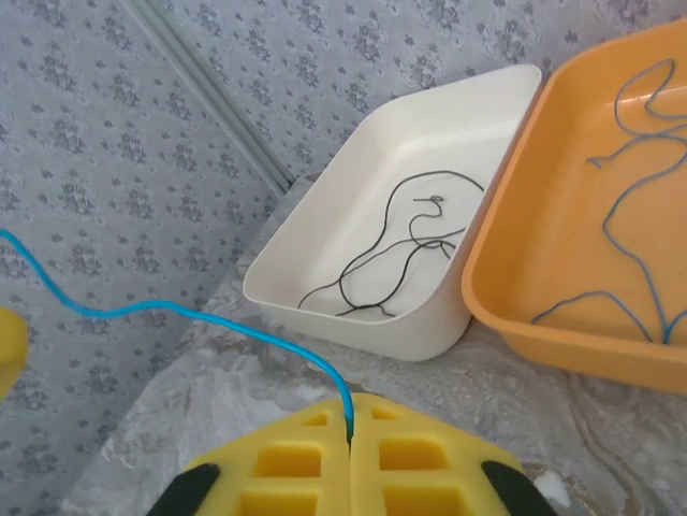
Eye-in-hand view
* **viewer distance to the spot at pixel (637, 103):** 0.422 meters.
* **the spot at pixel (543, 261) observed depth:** 0.355 meters.
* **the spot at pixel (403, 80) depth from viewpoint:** 0.577 meters.
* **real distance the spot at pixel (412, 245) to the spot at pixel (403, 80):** 0.254 meters.
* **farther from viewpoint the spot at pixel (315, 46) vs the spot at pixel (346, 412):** The spot at pixel (315, 46).
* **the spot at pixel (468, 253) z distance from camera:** 0.331 meters.
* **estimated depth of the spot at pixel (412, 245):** 0.474 meters.
